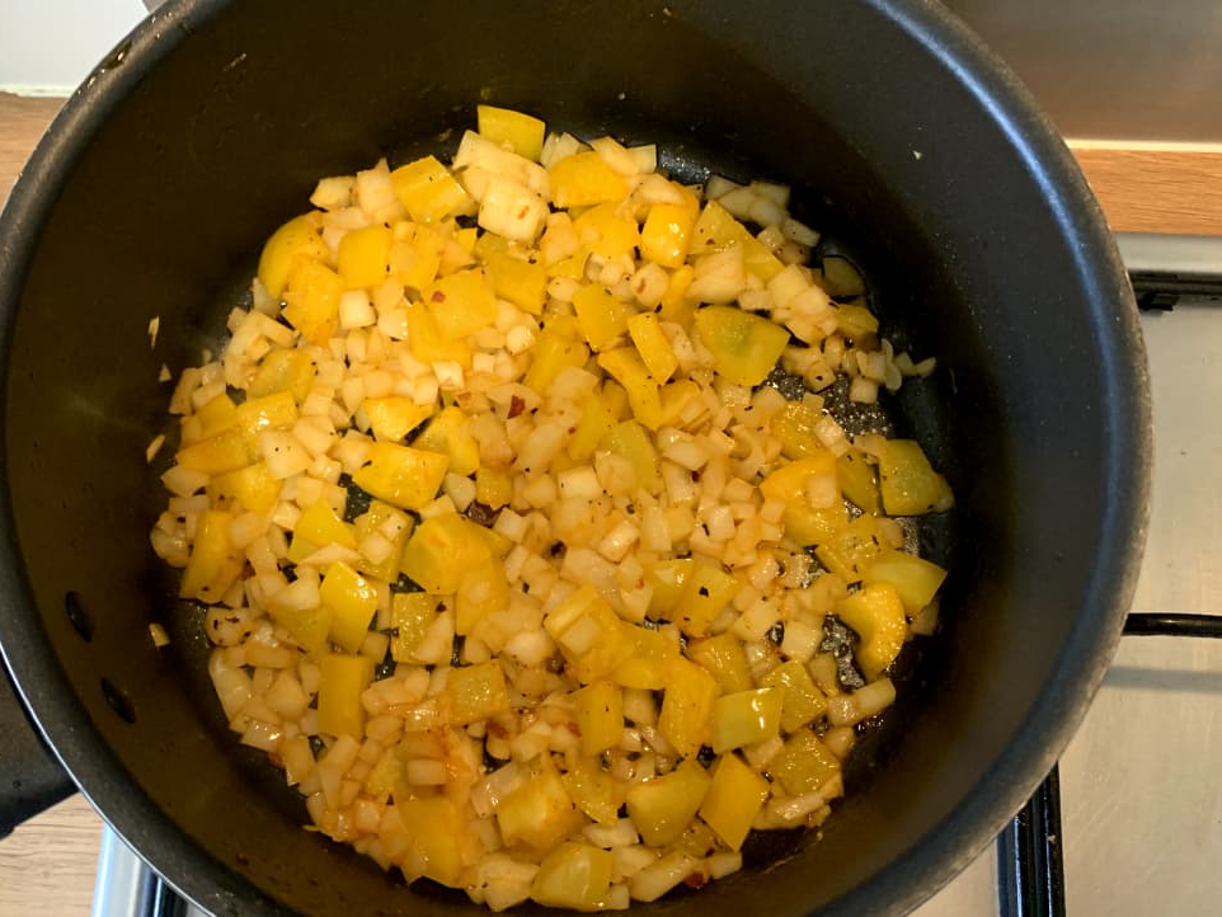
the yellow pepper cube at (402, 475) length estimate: 19 mm.
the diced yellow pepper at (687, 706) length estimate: 19 mm.
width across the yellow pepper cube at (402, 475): 12 mm.
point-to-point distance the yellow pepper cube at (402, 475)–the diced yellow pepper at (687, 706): 75 mm.
